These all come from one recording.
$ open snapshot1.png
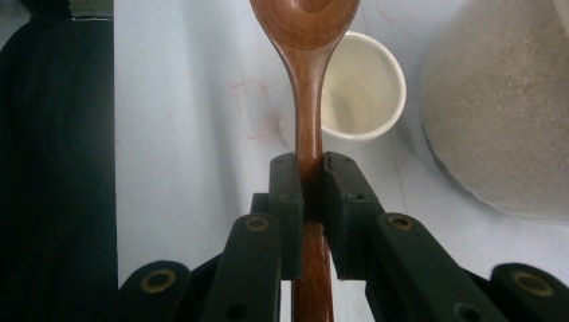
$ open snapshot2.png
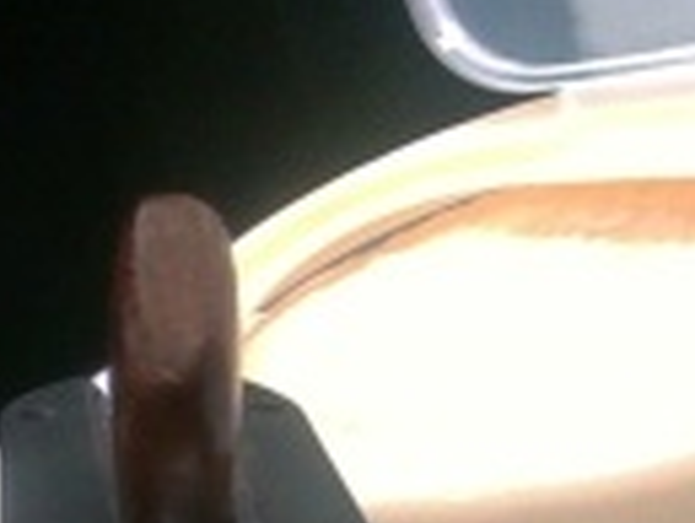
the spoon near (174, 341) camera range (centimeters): 8.2
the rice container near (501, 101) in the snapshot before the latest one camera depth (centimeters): 14.3
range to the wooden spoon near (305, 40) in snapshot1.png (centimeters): 9.2
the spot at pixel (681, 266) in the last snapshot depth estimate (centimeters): 30.3
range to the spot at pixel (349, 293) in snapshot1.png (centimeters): 19.8
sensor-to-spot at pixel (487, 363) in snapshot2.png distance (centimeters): 26.7
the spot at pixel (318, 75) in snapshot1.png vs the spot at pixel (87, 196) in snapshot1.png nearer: spot at pixel (318, 75) in snapshot1.png
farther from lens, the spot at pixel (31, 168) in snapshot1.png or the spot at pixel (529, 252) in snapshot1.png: spot at pixel (31, 168) in snapshot1.png
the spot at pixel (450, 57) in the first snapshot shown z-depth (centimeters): 18.2
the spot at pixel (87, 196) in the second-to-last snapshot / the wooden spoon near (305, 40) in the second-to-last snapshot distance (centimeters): 28.1
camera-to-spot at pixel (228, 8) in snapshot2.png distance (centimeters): 153.1
